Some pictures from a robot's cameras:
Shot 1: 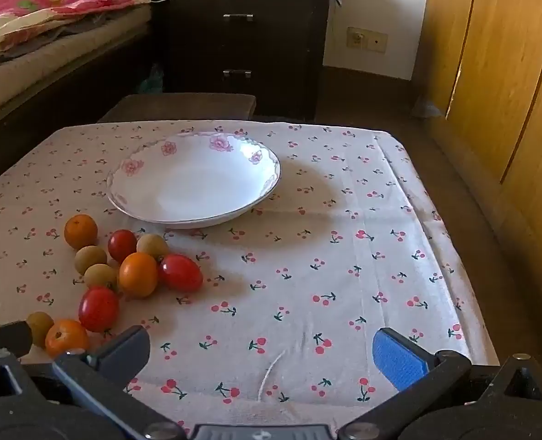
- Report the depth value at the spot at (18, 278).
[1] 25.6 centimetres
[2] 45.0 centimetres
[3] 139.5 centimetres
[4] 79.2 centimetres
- [1]
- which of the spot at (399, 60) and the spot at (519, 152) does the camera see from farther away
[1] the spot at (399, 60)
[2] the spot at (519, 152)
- [1]
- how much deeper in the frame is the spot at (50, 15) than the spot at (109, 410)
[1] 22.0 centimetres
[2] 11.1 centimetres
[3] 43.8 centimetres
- [3]
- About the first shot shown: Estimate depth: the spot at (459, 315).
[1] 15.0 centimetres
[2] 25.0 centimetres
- [2]
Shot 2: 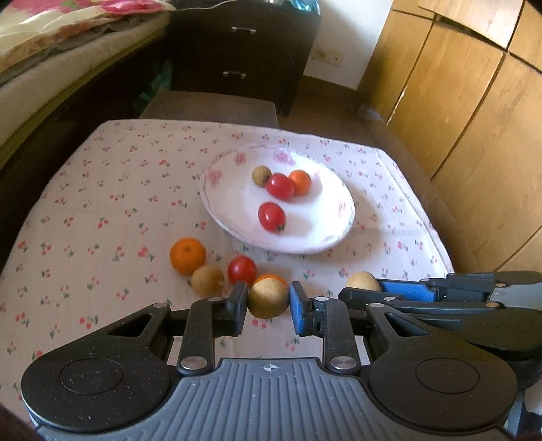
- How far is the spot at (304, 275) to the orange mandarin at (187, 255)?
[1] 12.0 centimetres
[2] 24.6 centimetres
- [1]
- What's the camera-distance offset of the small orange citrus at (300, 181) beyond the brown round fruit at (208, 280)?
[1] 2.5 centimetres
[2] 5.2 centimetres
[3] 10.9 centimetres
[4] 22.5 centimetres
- [3]
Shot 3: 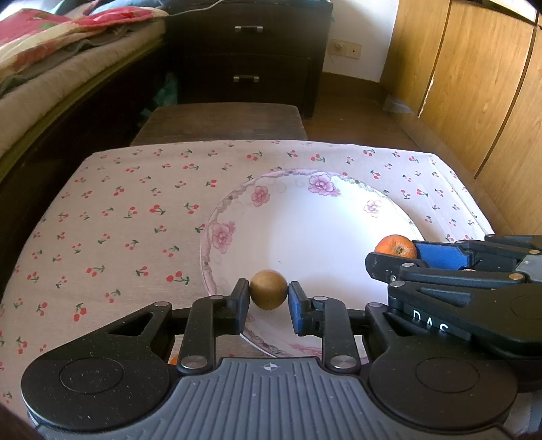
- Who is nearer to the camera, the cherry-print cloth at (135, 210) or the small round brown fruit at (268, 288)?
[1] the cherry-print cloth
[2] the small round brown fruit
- [2]
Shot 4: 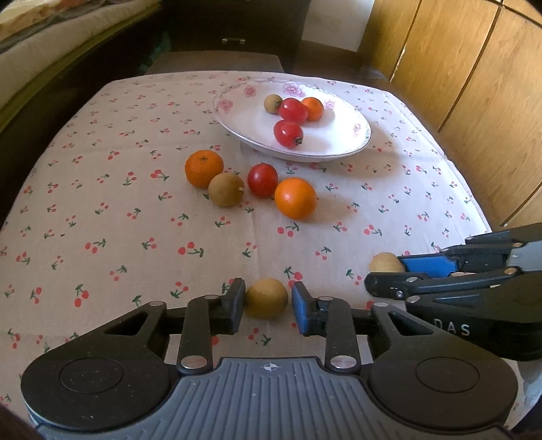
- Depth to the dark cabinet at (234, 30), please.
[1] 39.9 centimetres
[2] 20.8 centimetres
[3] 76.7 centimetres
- [3]
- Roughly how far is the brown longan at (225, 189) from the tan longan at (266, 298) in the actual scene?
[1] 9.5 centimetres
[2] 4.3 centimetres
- [1]
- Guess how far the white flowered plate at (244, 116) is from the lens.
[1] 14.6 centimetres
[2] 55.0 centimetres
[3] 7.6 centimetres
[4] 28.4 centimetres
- [4]
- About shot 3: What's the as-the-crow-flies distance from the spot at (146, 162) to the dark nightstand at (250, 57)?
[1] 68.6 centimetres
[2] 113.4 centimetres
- [1]
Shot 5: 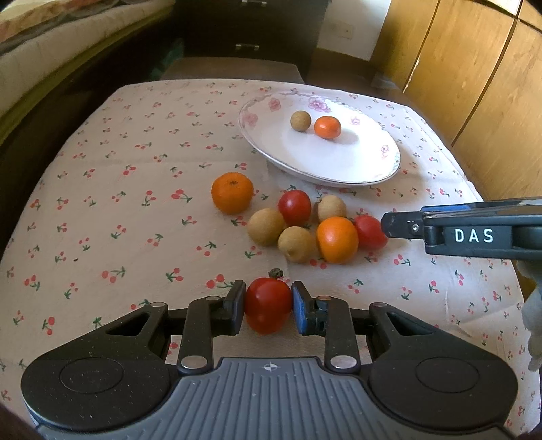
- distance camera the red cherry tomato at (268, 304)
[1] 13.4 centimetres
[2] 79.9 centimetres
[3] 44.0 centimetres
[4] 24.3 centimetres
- [1]
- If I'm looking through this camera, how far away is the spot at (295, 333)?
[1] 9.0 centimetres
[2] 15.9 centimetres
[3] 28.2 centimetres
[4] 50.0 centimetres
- [2]
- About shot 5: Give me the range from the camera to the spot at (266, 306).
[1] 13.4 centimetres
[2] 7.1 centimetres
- [1]
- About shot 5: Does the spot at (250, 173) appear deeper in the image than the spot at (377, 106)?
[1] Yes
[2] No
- [2]
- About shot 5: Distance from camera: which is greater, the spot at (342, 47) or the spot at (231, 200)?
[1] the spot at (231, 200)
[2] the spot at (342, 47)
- [2]
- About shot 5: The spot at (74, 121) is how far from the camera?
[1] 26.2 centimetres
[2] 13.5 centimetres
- [1]
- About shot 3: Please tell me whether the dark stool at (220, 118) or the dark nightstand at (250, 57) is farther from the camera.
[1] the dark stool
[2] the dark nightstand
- [2]
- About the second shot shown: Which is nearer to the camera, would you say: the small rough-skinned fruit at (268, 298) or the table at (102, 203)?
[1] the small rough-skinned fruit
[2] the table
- [1]
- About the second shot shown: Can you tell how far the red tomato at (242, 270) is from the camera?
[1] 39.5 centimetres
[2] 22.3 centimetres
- [2]
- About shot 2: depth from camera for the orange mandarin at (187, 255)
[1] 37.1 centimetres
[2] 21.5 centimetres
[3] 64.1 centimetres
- [2]
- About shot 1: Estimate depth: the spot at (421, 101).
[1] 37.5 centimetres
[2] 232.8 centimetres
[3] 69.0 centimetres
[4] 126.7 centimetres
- [4]
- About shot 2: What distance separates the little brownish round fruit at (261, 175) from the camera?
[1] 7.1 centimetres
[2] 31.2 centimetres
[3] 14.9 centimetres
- [2]
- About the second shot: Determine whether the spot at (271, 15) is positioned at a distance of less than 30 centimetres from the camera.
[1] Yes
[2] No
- [2]
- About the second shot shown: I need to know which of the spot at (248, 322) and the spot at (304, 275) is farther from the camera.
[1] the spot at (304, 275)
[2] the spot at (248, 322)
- [1]
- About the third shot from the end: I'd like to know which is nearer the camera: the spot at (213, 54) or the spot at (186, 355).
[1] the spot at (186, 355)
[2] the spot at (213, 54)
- [1]
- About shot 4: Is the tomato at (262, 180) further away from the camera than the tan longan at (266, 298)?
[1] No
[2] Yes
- [2]
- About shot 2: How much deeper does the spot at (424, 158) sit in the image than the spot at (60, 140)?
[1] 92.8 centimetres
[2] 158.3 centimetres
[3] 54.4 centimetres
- [3]
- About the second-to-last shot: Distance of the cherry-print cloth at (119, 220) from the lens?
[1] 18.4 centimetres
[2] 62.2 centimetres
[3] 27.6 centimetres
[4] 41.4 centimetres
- [1]
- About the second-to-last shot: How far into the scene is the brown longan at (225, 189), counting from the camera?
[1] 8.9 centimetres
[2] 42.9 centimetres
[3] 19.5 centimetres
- [3]
